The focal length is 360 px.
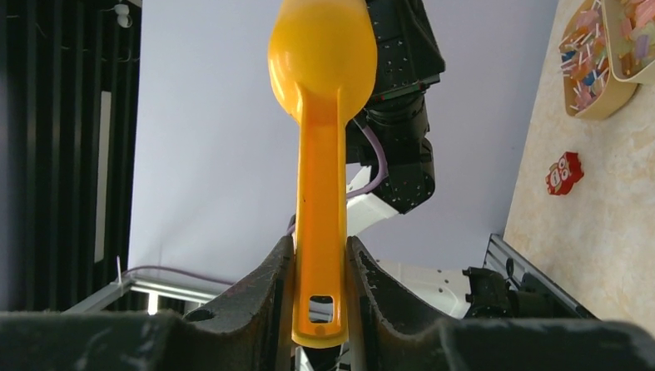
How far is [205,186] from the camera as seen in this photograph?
0.932m

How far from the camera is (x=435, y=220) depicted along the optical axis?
34.76 inches

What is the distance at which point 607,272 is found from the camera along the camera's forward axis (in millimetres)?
470

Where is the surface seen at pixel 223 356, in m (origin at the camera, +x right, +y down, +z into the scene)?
(-0.013, 0.021, 0.044)

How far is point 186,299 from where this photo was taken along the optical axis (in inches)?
38.84

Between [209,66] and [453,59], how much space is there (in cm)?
57.6

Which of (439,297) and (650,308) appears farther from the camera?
(439,297)

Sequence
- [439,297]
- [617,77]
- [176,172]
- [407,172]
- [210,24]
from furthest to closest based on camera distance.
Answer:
1. [176,172]
2. [210,24]
3. [439,297]
4. [617,77]
5. [407,172]

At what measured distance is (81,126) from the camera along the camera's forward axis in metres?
2.305

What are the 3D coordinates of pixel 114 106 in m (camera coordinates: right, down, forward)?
(-1.437, -0.531, 2.437)

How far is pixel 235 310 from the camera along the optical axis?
0.073 metres

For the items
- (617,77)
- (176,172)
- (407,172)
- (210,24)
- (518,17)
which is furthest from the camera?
(176,172)

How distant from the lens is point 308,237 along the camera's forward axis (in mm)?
145

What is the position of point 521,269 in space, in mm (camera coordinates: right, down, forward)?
(381, 166, 694)

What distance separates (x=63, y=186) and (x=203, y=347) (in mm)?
2785

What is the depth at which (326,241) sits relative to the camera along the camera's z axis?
143 mm

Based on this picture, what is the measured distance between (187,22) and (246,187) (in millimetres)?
418

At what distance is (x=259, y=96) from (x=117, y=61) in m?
2.063

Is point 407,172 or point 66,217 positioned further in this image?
point 66,217

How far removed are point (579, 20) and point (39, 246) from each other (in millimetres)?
2803

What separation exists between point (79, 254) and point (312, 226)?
111.89 inches

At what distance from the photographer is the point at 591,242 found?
1.678ft
